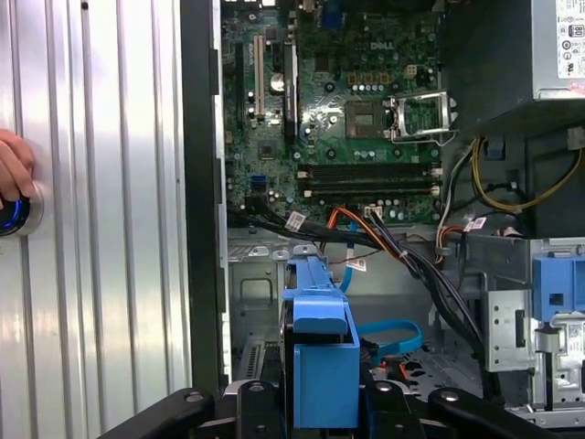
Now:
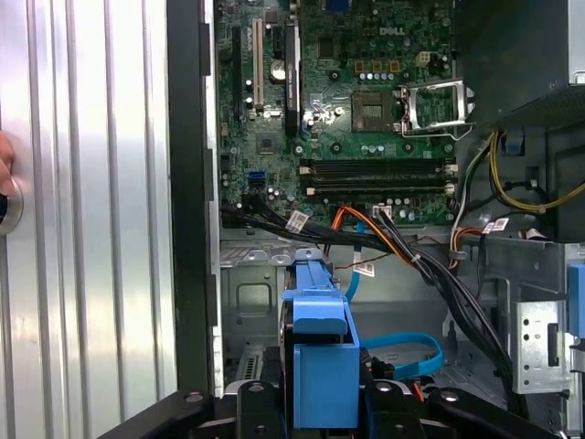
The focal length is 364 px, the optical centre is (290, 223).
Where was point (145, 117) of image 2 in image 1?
[155, 126]
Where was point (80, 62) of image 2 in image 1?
[95, 75]
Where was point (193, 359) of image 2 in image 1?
[205, 341]
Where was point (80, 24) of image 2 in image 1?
[95, 40]
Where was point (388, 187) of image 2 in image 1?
[379, 189]
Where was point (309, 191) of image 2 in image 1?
[306, 193]
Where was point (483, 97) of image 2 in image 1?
[465, 107]
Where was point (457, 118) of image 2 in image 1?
[442, 126]
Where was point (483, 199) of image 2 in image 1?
[467, 200]
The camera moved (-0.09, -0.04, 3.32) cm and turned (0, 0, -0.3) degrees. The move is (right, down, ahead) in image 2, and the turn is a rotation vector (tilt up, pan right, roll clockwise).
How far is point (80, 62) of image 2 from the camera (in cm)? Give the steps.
Match in image 1: (95, 75)
Lens distortion: small
Without the rotation = (95, 75) rotated by (0, 0, 0.3) degrees = (96, 74)
Shift in x = 96 - 80 = 16 px
Pixels from centre = 96 - 290 = -194 px
Depth = (focal length * move right - pixels from centre * move ahead) / shift = (364 * (-0.09) - (-194) * 3.32) / 16 = (-32.76 - (-644.08)) / 16 = 611.32 / 16 = 38.2 cm
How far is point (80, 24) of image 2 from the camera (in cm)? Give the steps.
Match in image 1: (95, 40)
Lens distortion: small
Without the rotation = (95, 40) rotated by (0, 0, 0.3) degrees = (96, 39)
Shift in x = 96 - 80 = 16 px
Pixels from centre = 96 - 290 = -194 px
Depth = (focal length * move right - pixels from centre * move ahead) / shift = (364 * (-0.09) - (-194) * 3.32) / 16 = (-32.76 - (-644.08)) / 16 = 611.32 / 16 = 38.2 cm
